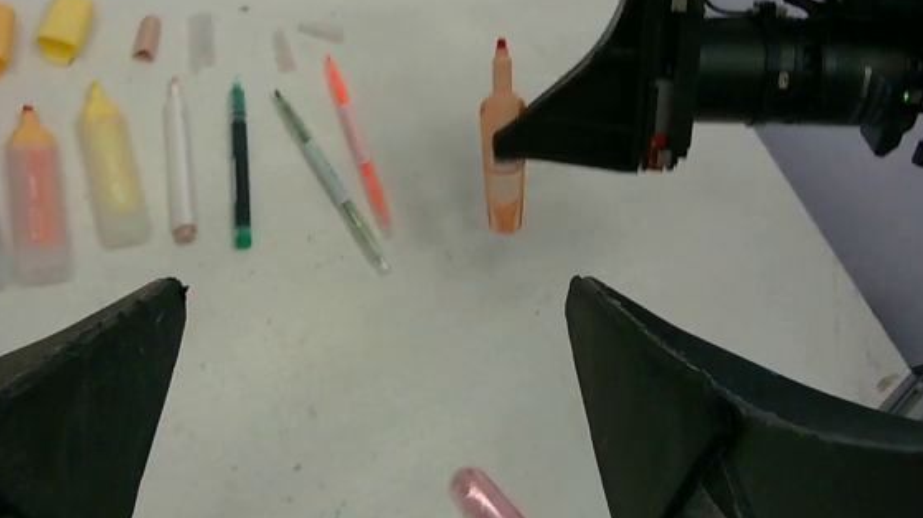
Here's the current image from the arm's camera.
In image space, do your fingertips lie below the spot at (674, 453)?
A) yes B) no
B

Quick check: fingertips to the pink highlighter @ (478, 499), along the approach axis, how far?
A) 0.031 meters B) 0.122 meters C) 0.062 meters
A

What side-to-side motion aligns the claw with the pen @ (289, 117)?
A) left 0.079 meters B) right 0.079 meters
A

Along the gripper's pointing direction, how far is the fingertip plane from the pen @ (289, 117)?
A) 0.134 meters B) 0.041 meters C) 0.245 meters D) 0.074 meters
C

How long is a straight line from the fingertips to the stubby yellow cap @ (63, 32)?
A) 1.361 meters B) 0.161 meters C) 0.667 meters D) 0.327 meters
D

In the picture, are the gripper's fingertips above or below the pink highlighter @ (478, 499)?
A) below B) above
B

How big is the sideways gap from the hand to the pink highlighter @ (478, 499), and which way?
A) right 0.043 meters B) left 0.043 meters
A

